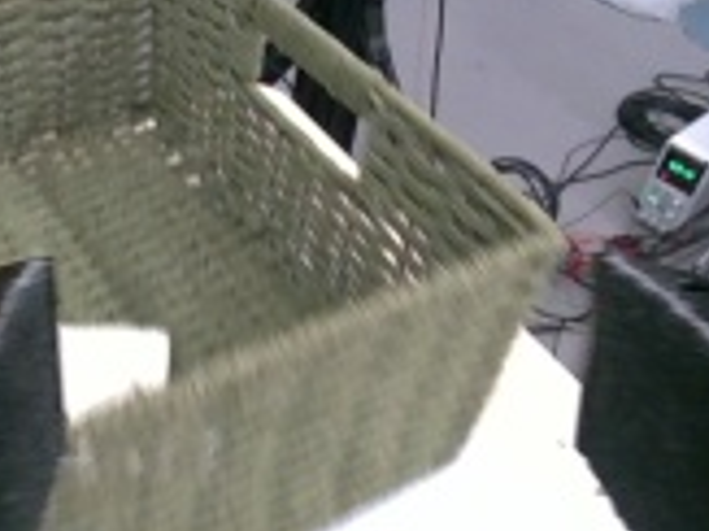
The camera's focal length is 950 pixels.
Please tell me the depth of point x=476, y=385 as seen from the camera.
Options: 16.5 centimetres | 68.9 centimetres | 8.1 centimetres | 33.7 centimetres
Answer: 33.7 centimetres
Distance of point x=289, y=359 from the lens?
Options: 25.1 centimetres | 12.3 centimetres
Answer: 25.1 centimetres
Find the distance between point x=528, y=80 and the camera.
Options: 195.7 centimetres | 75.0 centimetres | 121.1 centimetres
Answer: 195.7 centimetres
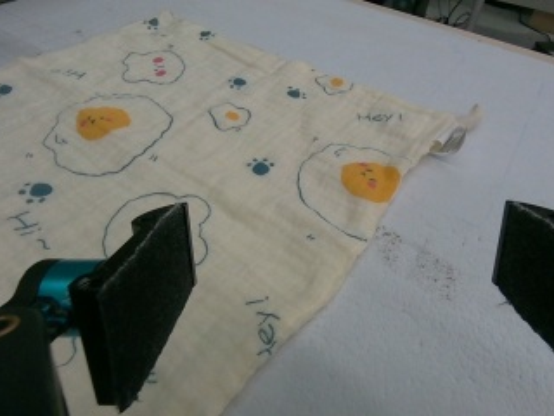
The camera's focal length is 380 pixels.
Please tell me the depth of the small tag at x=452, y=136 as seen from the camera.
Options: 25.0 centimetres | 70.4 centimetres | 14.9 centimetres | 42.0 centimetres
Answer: 25.0 centimetres
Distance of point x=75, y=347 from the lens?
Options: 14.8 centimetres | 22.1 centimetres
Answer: 14.8 centimetres
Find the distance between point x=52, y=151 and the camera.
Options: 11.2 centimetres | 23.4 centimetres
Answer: 23.4 centimetres
